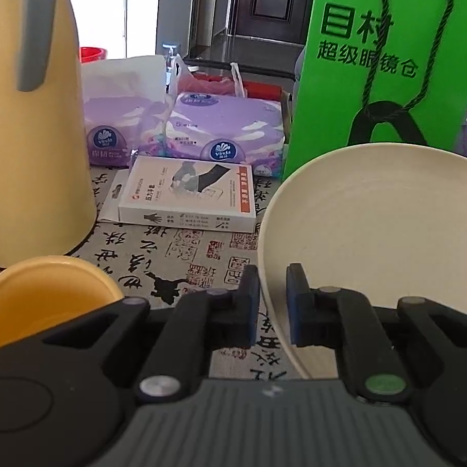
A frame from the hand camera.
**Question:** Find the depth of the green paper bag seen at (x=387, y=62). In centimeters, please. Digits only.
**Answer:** 33.4

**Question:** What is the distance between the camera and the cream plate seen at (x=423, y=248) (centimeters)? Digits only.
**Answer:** 21.6

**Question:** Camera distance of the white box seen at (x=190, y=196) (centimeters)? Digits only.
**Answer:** 36.5

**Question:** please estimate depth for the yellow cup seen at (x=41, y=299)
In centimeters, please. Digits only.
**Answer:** 20.0

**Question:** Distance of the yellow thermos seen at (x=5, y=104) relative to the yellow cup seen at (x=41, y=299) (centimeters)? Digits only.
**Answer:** 13.0

